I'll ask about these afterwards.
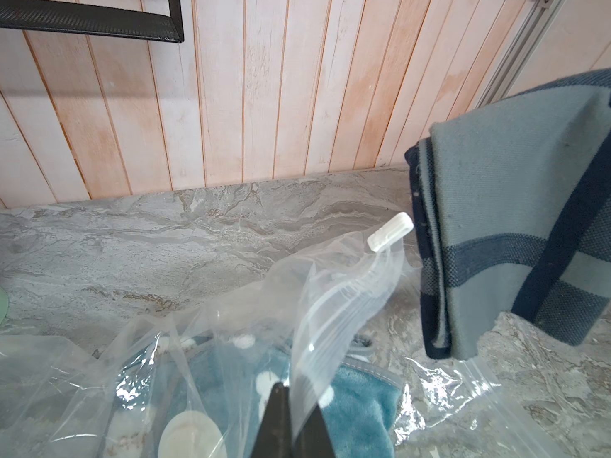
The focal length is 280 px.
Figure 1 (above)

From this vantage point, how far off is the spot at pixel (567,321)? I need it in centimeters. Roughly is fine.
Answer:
29
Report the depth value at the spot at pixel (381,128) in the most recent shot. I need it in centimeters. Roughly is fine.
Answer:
65
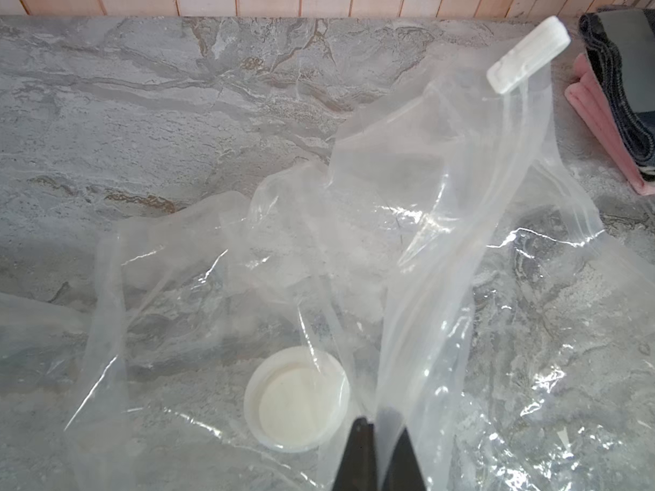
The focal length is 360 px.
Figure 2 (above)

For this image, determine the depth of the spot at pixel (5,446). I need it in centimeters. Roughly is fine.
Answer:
23
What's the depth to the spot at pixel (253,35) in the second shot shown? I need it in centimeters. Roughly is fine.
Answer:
40
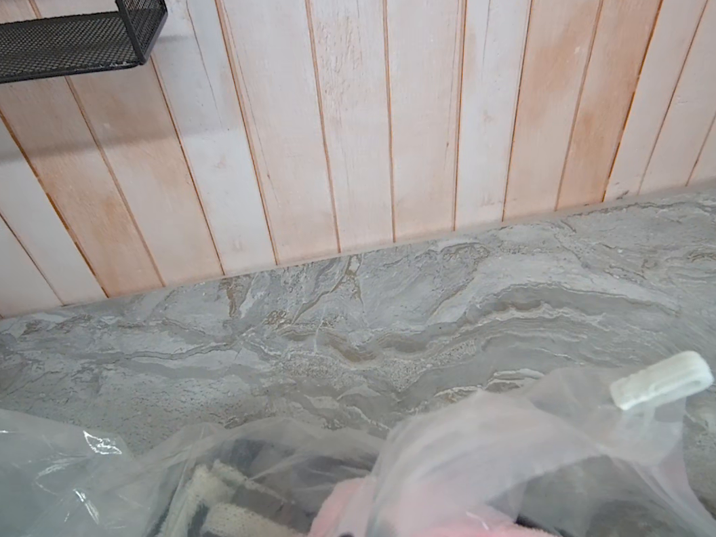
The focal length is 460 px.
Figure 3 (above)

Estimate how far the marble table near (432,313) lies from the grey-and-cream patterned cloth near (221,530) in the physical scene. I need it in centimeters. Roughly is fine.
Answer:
25
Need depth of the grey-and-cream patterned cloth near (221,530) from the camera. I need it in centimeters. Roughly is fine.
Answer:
30
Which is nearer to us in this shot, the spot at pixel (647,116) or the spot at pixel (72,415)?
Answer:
spot at pixel (72,415)
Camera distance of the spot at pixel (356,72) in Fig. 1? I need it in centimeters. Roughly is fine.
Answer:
54
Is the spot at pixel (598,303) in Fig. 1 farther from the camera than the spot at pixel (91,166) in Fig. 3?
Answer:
no
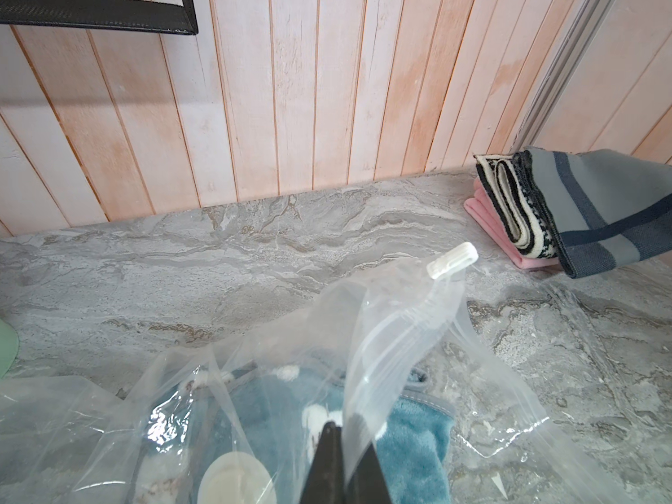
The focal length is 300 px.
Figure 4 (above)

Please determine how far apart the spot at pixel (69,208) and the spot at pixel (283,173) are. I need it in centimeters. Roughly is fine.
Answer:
32
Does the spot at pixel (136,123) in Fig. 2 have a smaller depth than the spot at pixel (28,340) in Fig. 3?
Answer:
yes
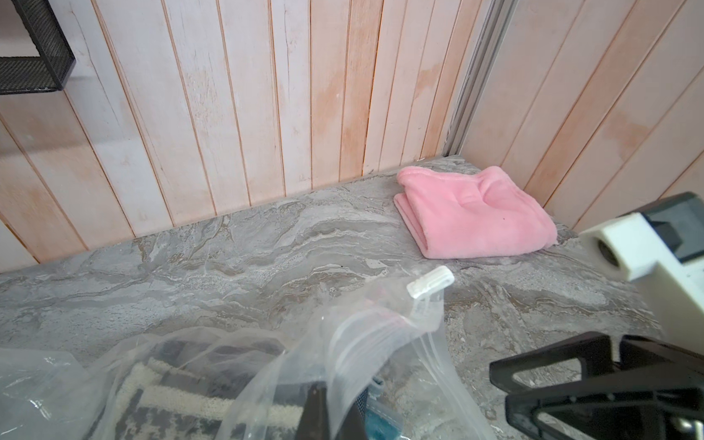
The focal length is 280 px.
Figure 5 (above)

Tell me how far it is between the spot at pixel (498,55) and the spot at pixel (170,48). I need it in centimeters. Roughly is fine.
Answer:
64
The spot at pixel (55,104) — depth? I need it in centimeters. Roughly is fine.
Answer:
33
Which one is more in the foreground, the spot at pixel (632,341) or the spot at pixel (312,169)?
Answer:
spot at pixel (632,341)
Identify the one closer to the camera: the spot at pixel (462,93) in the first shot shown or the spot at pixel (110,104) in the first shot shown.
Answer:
spot at pixel (110,104) in the first shot shown
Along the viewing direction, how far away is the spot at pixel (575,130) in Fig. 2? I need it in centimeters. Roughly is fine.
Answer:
41
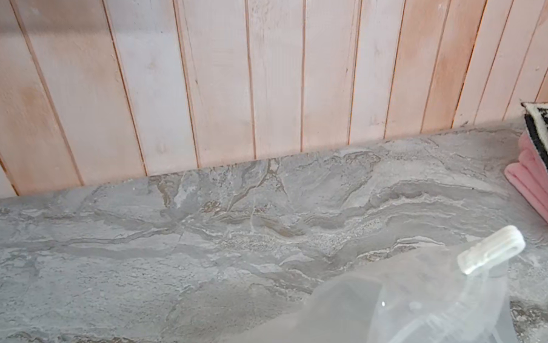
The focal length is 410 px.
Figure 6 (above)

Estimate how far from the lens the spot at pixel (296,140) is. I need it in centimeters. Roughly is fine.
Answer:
59
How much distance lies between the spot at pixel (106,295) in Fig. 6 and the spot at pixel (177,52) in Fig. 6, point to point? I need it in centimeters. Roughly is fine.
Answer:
25
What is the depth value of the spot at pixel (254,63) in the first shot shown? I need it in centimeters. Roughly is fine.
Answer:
46
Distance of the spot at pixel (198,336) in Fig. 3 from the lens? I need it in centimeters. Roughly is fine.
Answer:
45
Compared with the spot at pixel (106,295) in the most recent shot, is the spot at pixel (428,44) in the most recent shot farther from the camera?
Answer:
yes
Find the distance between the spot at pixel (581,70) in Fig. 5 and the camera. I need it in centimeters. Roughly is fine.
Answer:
55
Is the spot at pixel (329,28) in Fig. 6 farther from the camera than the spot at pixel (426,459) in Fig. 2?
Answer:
yes
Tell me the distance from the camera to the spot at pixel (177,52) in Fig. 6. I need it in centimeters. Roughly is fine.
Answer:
50
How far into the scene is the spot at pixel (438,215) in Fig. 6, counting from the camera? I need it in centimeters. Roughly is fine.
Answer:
47
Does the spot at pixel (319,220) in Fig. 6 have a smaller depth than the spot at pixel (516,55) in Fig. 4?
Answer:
yes
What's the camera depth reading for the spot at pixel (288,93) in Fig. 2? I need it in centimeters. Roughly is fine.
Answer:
37
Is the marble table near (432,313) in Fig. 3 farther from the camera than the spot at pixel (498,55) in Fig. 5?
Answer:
no
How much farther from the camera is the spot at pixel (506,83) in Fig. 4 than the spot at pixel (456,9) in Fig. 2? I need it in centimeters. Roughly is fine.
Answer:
14
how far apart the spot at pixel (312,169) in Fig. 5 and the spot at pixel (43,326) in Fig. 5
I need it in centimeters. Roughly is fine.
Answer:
46
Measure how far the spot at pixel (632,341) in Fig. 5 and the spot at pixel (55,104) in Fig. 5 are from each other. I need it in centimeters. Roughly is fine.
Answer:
60
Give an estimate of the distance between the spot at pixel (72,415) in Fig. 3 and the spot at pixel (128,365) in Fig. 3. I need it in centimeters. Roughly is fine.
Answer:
6
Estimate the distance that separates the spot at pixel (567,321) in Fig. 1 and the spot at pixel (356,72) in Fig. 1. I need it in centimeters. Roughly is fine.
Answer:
47
